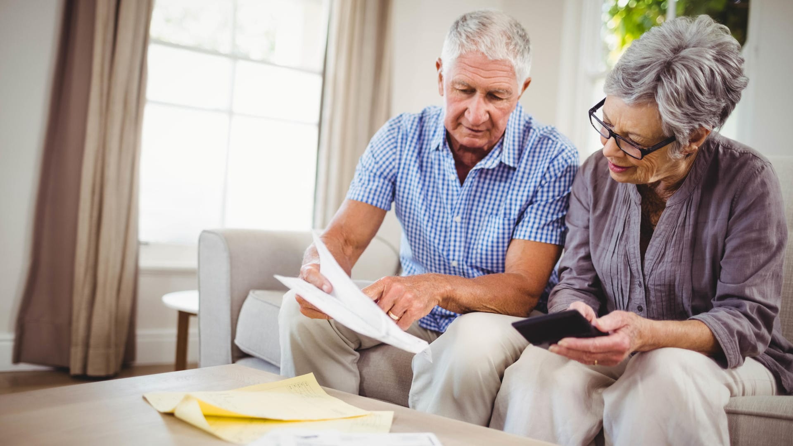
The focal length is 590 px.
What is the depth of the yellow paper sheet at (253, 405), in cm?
80.0
